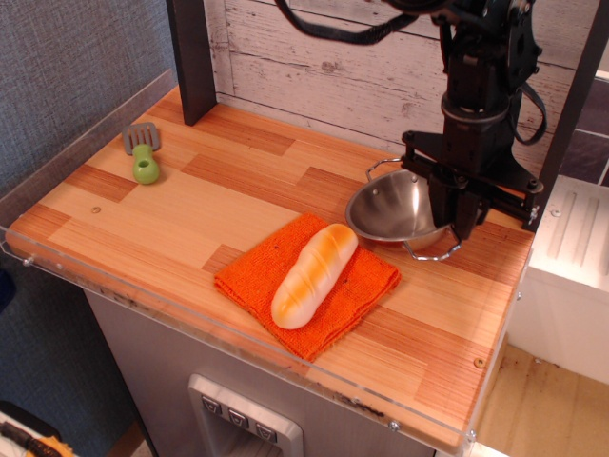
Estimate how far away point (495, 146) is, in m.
0.38
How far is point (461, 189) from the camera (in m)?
0.40
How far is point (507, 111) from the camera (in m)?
0.36
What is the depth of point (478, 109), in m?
0.34
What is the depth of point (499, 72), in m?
0.33
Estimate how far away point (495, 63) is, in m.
0.32
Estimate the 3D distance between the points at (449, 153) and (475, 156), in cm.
1.9
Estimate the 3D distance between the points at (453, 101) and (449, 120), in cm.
1.2
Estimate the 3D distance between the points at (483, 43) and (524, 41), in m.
0.03
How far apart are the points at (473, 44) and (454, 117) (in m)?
0.04
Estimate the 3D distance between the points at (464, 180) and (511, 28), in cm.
12.4
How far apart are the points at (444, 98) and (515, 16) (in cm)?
7.5
